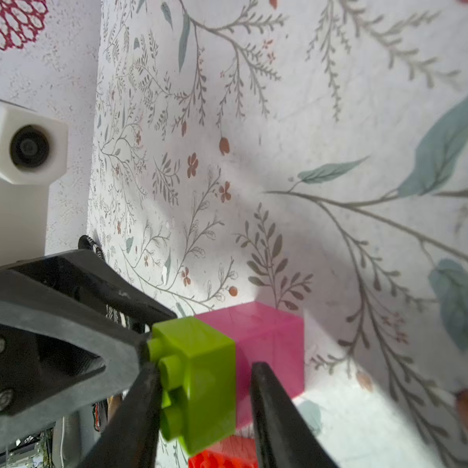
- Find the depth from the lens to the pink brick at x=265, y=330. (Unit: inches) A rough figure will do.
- Somewhere near 4 inches.
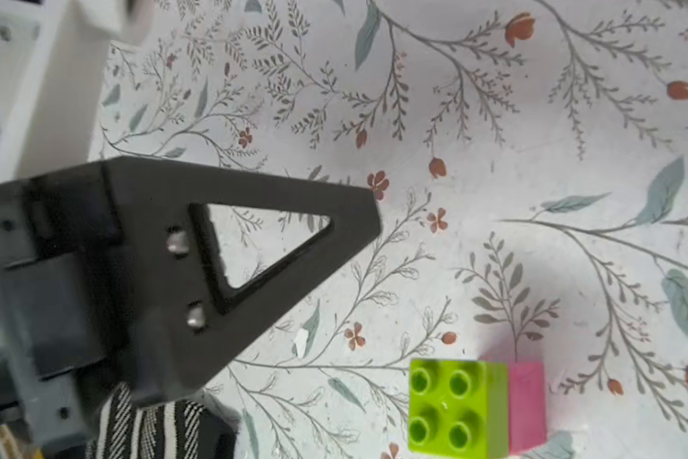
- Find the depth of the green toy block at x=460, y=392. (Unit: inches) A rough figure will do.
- Somewhere near 7 inches.
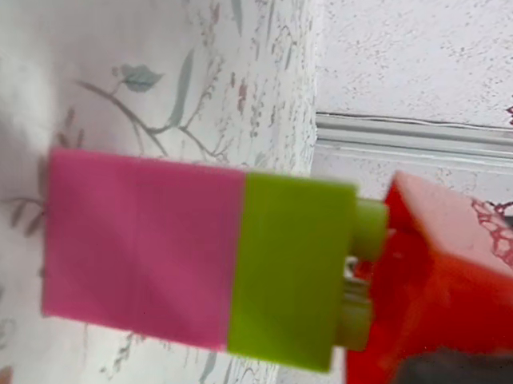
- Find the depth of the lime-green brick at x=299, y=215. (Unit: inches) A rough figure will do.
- Somewhere near 3 inches.
